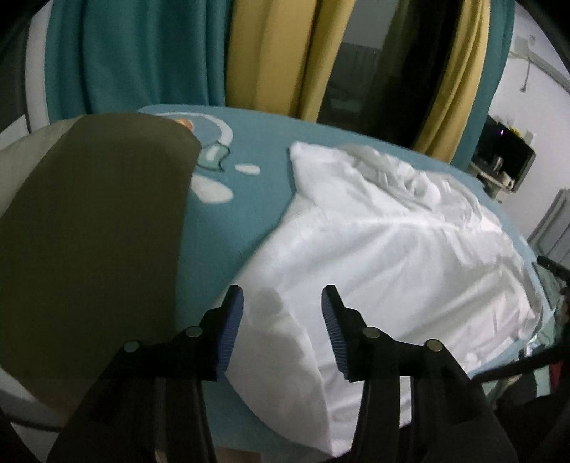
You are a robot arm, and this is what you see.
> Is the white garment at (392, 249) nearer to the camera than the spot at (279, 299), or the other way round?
spot at (279, 299)
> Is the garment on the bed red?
No, it's white.
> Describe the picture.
A white garment is spread out on a teal bed, with black gripper fingers in front and teal and yellow curtains behind.
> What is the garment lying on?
It is lying on a bed with a teal cover that has a white pattern near one edge.
